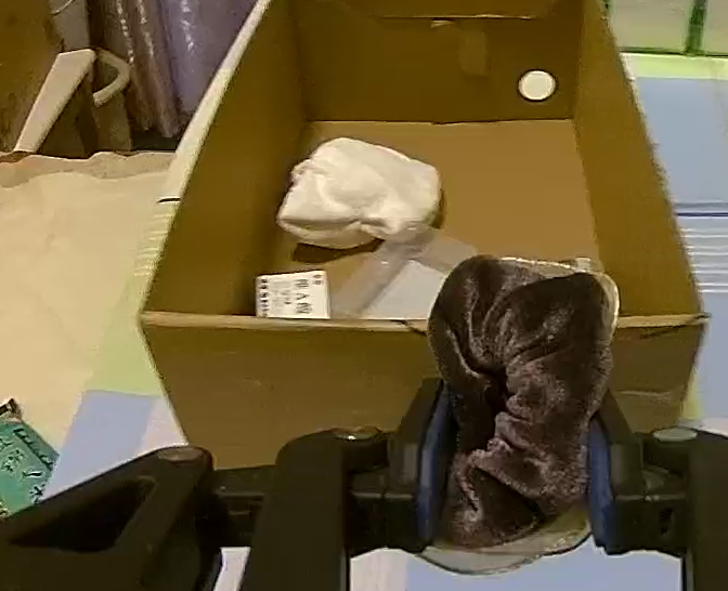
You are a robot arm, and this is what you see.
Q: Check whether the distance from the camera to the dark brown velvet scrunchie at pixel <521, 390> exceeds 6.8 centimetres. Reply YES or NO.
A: YES
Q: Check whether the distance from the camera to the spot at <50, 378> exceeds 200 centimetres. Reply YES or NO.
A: NO
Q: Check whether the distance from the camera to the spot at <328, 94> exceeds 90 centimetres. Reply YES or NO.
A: NO
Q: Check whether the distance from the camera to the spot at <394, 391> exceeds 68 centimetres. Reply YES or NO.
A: NO
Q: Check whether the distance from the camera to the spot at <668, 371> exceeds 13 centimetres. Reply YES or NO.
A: YES
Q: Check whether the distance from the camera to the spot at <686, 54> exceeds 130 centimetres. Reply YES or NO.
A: NO
